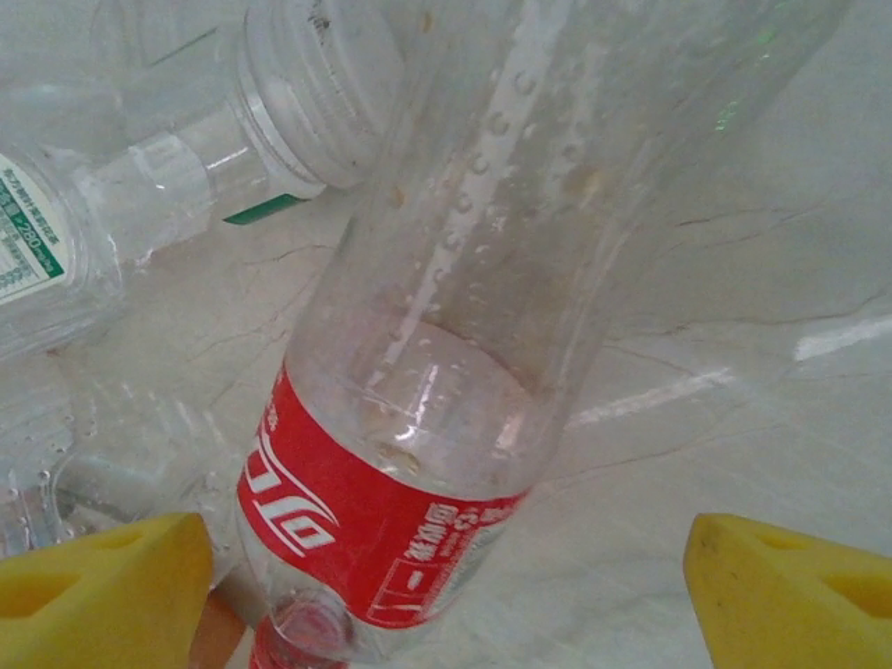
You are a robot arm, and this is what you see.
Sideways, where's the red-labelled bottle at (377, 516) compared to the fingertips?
0.014 metres left

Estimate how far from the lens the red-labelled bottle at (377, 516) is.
0.105 metres

